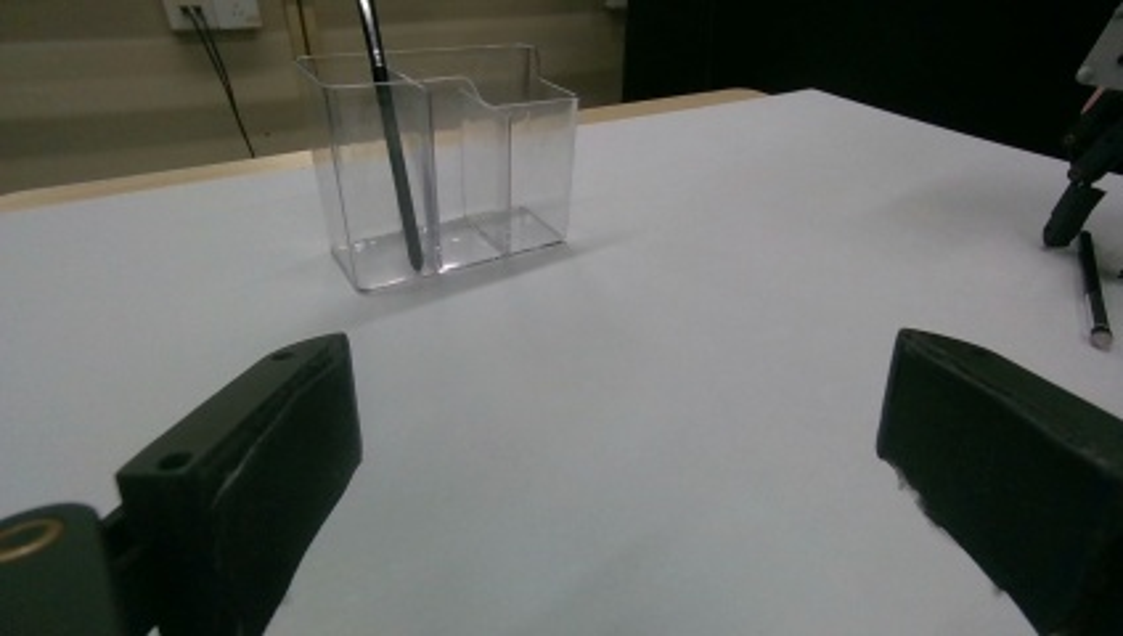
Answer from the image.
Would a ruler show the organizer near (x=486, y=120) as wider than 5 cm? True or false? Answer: true
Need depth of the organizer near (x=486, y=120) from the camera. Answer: approximately 273 mm
